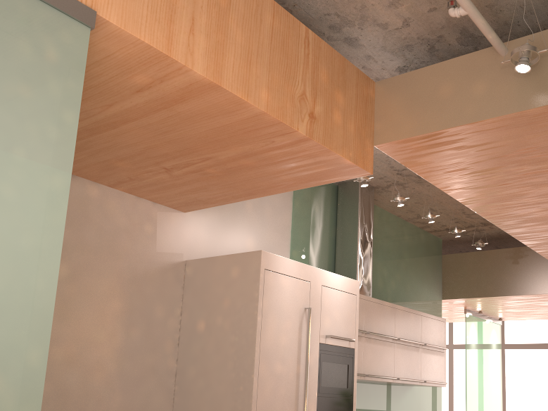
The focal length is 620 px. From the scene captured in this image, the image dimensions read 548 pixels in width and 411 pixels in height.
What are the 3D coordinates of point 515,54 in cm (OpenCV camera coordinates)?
(122, -76, 318)

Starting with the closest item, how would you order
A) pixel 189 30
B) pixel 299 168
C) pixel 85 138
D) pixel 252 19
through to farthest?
pixel 189 30, pixel 252 19, pixel 85 138, pixel 299 168

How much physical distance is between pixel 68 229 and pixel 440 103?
7.48 ft

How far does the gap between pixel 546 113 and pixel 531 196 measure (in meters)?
1.32

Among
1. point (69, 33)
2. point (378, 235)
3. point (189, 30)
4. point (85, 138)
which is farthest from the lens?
point (378, 235)

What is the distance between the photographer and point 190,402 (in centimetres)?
408

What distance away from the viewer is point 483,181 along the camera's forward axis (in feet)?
13.3

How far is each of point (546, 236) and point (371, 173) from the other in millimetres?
2454

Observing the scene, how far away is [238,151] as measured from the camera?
335cm

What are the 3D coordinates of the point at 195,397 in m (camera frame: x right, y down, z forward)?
(-0.52, 1.27, 4.05)

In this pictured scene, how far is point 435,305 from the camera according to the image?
24.4 ft

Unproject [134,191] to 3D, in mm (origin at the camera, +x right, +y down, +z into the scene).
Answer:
(-913, -90, 4118)

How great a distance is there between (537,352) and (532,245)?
6.26 metres

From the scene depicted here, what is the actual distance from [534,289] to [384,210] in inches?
77.7

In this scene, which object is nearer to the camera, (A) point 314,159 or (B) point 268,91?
(B) point 268,91

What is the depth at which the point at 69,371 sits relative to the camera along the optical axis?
363 centimetres

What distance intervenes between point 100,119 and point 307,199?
2.88 meters

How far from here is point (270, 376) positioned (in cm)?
390

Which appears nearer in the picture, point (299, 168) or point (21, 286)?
point (21, 286)

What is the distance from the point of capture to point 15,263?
185 centimetres

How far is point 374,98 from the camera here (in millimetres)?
3683

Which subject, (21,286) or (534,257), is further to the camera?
(534,257)

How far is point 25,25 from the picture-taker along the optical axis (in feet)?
6.60
